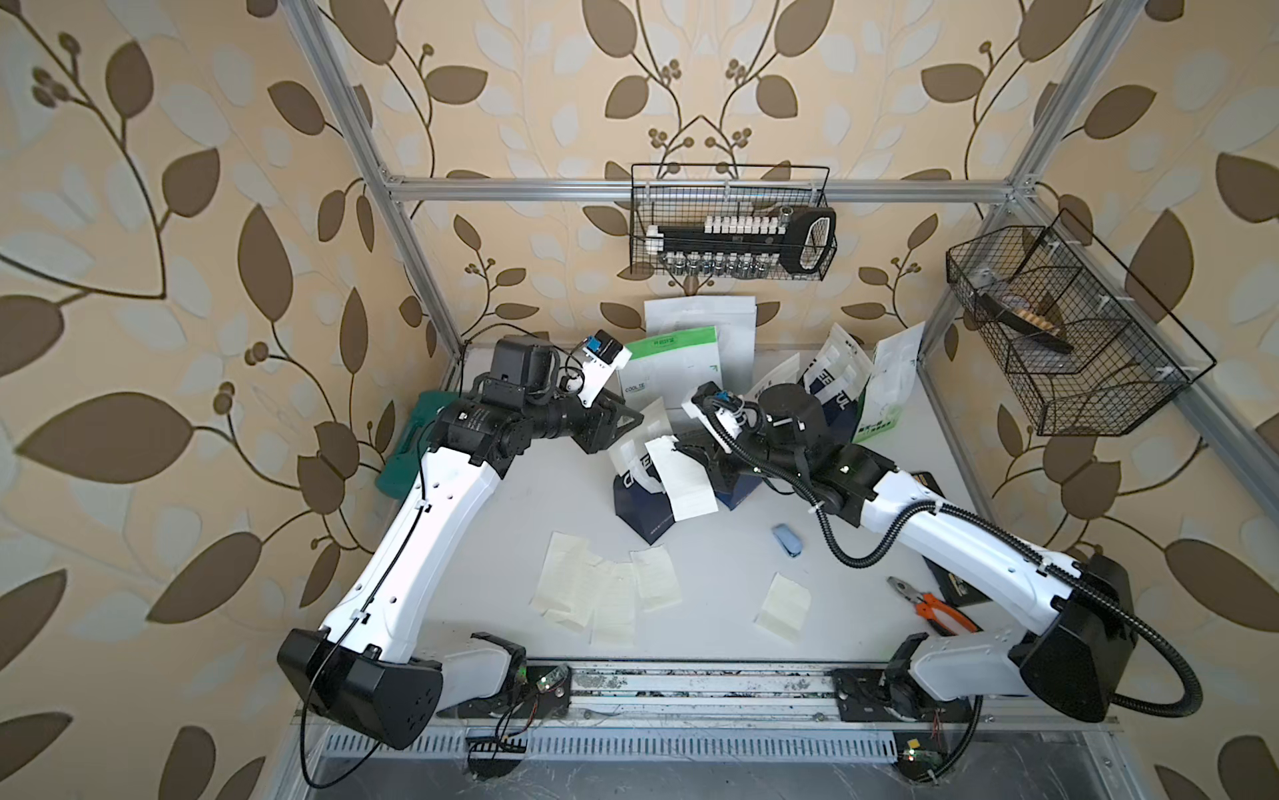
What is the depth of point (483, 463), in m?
0.469
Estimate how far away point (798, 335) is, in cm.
124.1
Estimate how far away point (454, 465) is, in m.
0.467
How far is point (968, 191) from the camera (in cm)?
92.4
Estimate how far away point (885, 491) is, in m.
0.522
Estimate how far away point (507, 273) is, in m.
1.103
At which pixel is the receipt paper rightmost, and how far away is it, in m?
(783, 612), 0.842 m
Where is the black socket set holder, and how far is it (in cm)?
(799, 240), 85.0 cm
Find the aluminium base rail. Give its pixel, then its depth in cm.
(659, 691), 76.5 cm
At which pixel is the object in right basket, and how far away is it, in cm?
(1018, 313), 76.0 cm
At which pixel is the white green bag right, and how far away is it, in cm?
(890, 385), 93.5 cm
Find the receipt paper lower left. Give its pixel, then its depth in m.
(613, 620), 0.829 m
